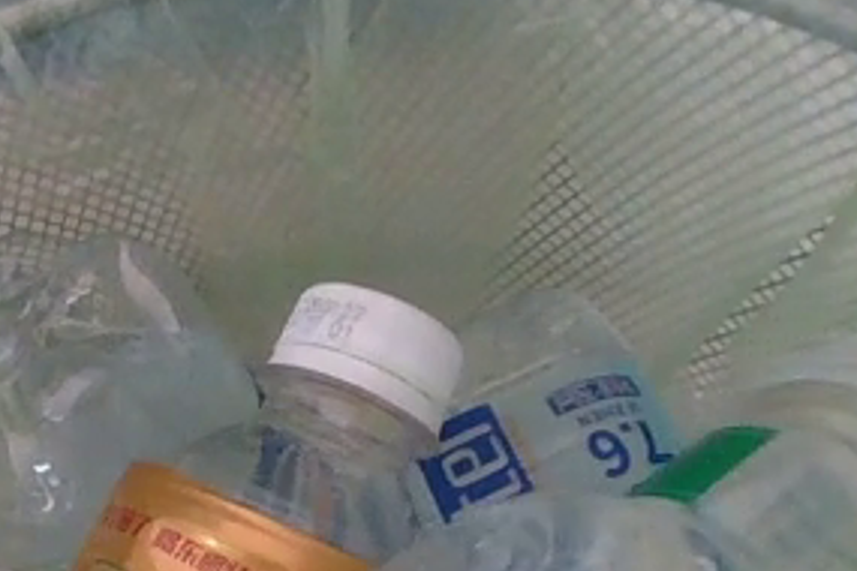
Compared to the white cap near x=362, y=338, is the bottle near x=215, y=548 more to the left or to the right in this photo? left
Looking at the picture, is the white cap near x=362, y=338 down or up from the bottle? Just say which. up
